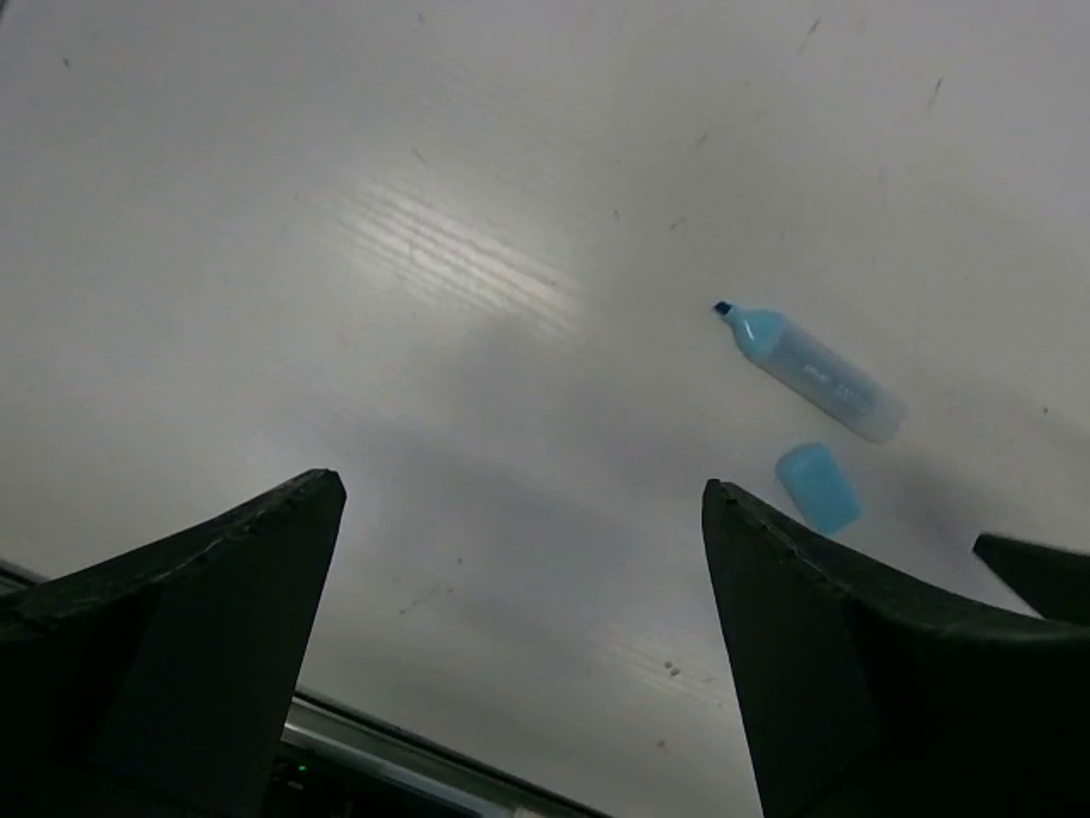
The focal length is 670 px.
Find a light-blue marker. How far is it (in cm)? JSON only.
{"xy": [780, 348], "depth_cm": 30.1}
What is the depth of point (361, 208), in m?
0.29
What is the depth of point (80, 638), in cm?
6.8
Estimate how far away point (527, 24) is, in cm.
28.6
